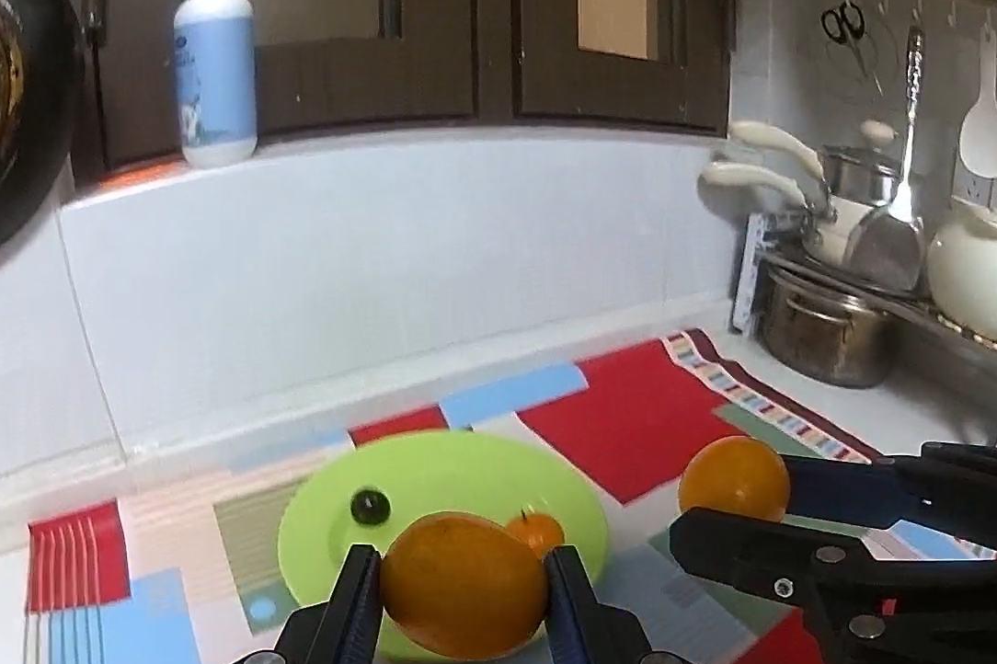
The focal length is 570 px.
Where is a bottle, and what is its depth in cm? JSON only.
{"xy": [210, 28], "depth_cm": 28.8}
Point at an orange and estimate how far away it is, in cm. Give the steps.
Location: (465, 588)
Edge pixels: (391, 544), (535, 630)
Apparent size = √((535 - 391)² + (630 - 544)²) = 168 px
Actual size ≈ 3.4 cm
Depth = focal length × actual size / apparent size = 570 × 3.4 / 168 = 11.5 cm
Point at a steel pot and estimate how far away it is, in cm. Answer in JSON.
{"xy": [828, 335], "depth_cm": 54.3}
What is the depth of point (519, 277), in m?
0.51
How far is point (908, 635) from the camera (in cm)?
7.0
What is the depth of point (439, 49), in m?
0.43
